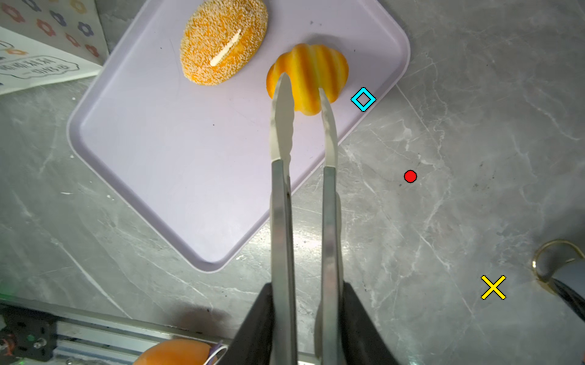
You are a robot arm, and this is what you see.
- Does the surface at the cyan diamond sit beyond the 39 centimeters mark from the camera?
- No
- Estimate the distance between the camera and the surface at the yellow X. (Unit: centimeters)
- Somewhere near 27.3 centimeters.
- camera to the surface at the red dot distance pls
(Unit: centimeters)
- The depth is 26.1 centimeters.
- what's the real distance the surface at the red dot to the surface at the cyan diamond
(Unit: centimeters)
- approx 10.8 centimeters
